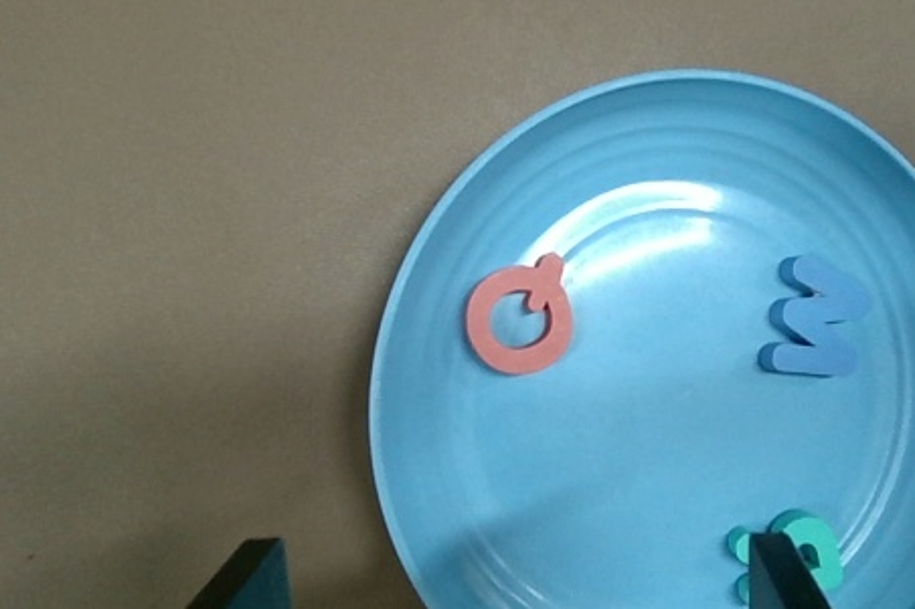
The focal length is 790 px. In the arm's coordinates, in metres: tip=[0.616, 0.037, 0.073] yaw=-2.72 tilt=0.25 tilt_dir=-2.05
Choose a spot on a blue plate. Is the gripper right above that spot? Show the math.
Blue plate: pixel (563, 500)
Going straight down, the gripper lands at: (485, 469)
Offset right in the image ≈ 0.025 m
Offset up in the image ≈ -0.011 m
Image right, in the arm's axes = (cos(yaw), sin(yaw)) = (cos(-2.72), sin(-2.72)) = (-0.912, -0.409)
Image up, in the arm's axes = (-sin(yaw), cos(yaw)) = (0.409, -0.912)
Move = offset right × image right + offset up × image up = 0.025 × (-0.912, -0.409) + (-0.011) × (0.409, -0.912) = (-0.027, 0.000) m
New position = tip + move = (0.616, 0.037) + (-0.027, 0.000) = (0.589, 0.037) m
Length of the move = √((-0.027)² + 0.000²) = 0.027 m
Lined up (within 0.02 m)? 0.027 ≥ 0.02, so no
